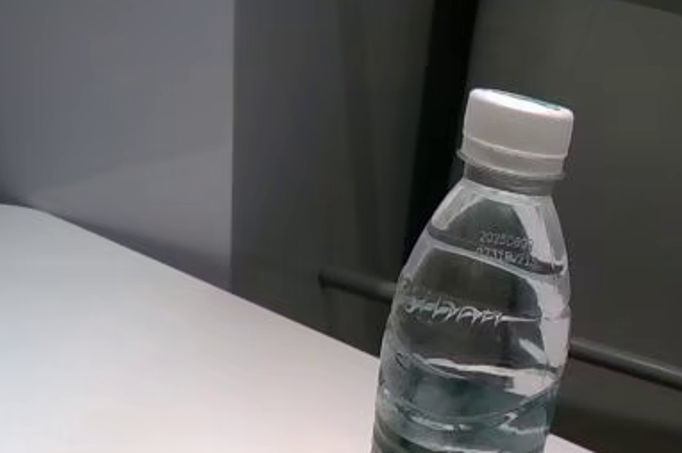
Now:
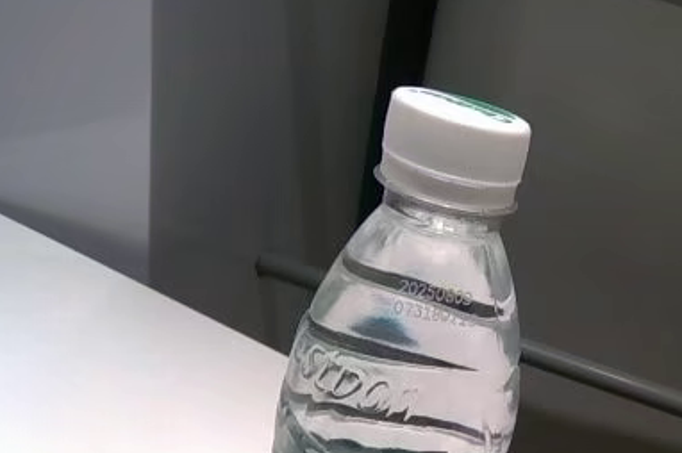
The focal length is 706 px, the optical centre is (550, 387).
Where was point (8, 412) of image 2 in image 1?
[128, 401]
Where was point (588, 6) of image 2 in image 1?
[615, 19]
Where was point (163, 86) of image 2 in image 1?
[240, 117]
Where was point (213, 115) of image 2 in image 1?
[281, 140]
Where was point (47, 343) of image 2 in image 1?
[152, 345]
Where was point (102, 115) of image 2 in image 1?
[188, 145]
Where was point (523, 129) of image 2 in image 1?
[568, 114]
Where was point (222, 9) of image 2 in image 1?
[287, 46]
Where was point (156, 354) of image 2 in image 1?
[243, 351]
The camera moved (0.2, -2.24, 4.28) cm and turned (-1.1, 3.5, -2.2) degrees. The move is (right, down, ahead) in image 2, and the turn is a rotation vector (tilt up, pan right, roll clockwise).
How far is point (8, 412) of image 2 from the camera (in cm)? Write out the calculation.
Match in image 1: (128, 401)
Lens distortion: too large to triangulate
Estimated depth ~ 35.9 cm
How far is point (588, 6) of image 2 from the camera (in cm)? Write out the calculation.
Match in image 1: (615, 19)
Lens distortion: small
With the camera's turn undone = (615, 19) rotated by (1.1, -3.5, 2.2) degrees = (587, 5)
Disparity in x = 587 - 588 = -1 px, too small to triangulate
Estimated depth ~ 72.0 cm
